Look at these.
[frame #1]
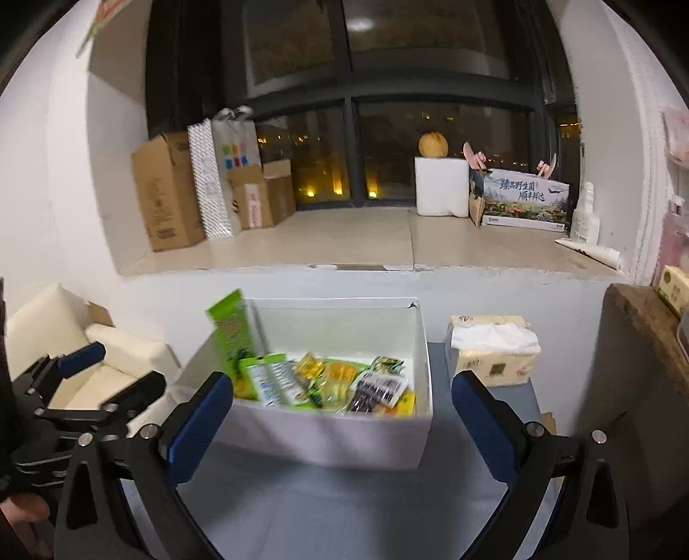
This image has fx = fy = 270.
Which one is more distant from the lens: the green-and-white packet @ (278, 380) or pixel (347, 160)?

Pixel (347, 160) is more distant.

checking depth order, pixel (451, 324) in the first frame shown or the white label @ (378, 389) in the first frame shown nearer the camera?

Closer: the white label @ (378, 389) in the first frame shown

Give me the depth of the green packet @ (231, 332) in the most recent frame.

14.1 inches.

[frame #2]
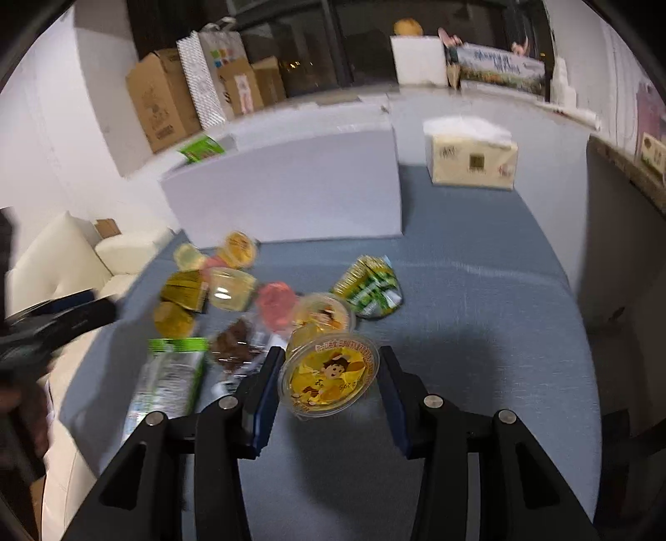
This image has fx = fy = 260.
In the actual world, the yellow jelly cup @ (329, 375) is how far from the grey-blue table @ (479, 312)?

About 5.6 inches, straight-line.

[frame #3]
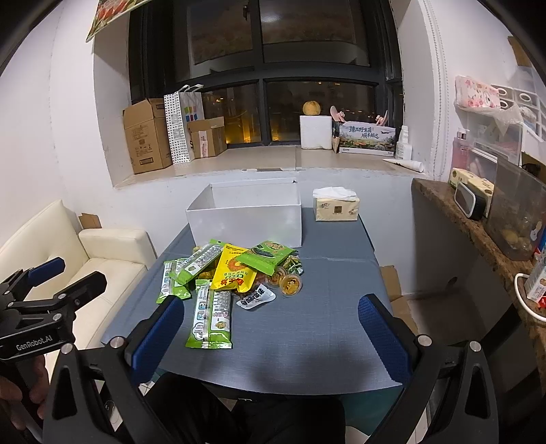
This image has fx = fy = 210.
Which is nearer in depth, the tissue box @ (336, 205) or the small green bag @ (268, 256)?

The small green bag is the nearer one.

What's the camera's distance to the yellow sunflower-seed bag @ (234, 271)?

15.9 inches.

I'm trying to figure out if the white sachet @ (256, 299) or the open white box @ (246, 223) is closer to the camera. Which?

It looks like the white sachet is nearer.

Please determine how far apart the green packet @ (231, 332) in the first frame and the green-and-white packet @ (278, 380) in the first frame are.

Roughly 3.9 inches in a straight line.

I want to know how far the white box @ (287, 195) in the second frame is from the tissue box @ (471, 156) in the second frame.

Roughly 10.1 inches in a straight line.

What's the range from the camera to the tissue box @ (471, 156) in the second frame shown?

It's about 11.0 inches away.

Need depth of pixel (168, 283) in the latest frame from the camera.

16.8 inches.

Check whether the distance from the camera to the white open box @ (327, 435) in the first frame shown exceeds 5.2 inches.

Yes.

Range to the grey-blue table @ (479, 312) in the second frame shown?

Somewhere near 7.0 inches.

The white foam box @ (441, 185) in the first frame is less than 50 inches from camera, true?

Yes.

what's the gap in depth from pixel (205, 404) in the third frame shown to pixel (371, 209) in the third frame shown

It's 16.0 inches farther away.

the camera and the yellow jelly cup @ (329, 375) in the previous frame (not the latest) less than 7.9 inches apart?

Yes.

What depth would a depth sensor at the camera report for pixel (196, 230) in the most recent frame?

About 20.7 inches.

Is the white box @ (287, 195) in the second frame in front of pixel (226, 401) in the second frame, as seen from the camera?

No.

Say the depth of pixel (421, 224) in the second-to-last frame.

Maybe 10.7 inches.

